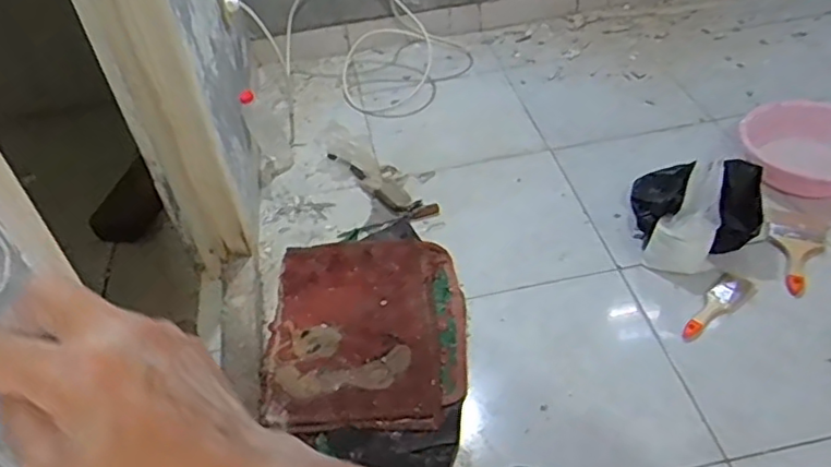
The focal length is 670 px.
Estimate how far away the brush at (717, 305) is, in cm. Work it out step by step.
Edge pixels: (683, 339), (748, 279)
Real size across the view: about 15.3 cm
Apparent size = sqrt((748 - 683)^2 + (339 - 279)^2) = 88 px
Depth = focal length * real size / apparent size = 670 * 15.3 / 88 = 116.5 cm
